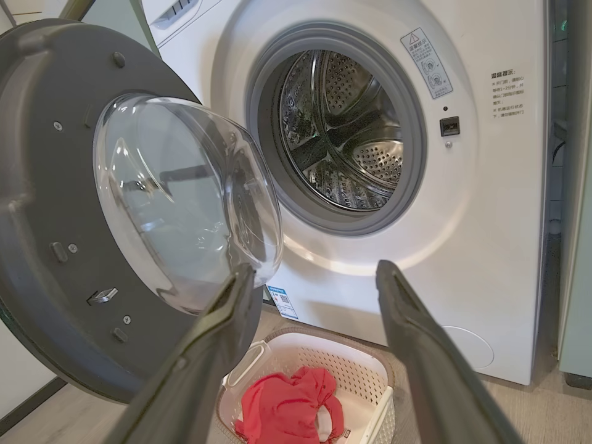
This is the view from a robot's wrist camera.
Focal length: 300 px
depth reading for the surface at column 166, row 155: 34.9cm
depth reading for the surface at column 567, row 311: 39.0cm
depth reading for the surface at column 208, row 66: 53.4cm
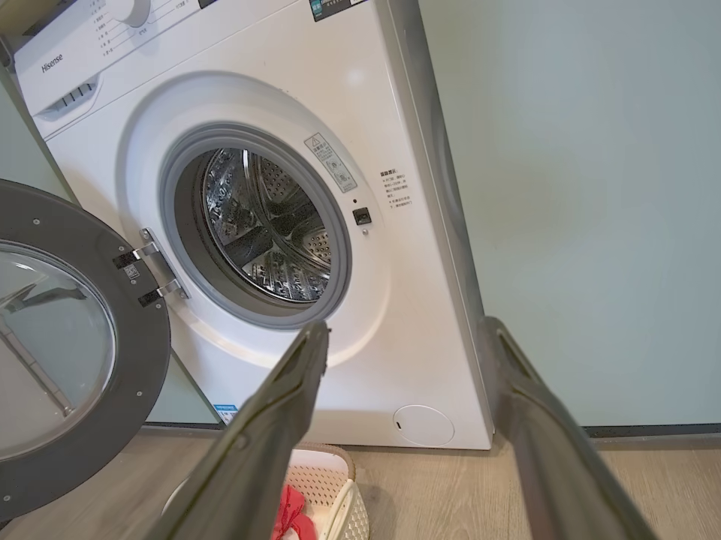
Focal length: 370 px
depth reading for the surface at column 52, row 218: 55.9cm
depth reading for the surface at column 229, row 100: 49.1cm
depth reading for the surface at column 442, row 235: 47.2cm
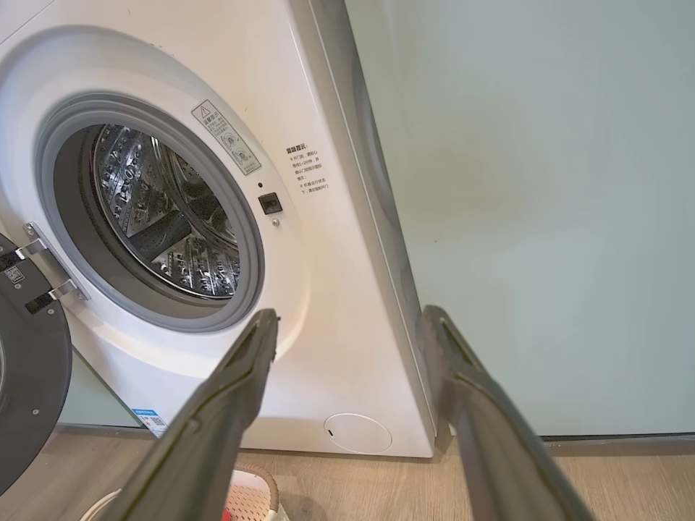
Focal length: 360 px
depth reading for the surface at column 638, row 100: 26.8cm
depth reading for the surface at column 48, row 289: 52.9cm
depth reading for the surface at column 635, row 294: 35.2cm
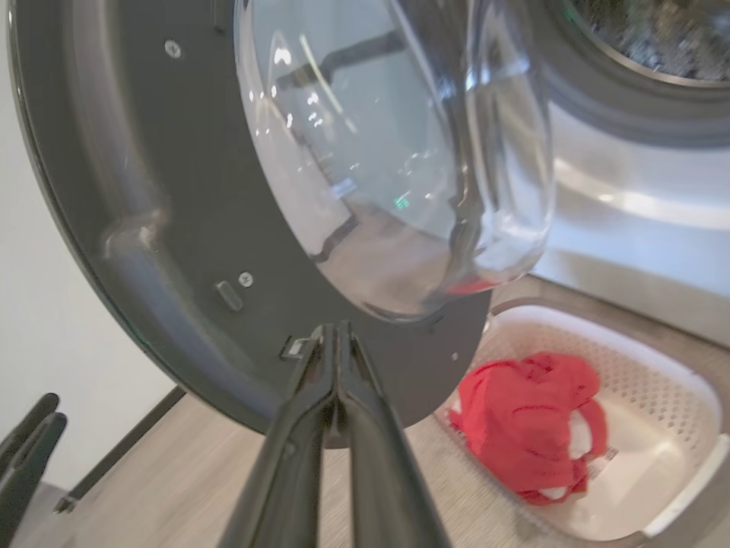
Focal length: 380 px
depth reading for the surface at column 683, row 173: 36.1cm
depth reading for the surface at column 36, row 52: 13.2cm
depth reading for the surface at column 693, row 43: 28.6cm
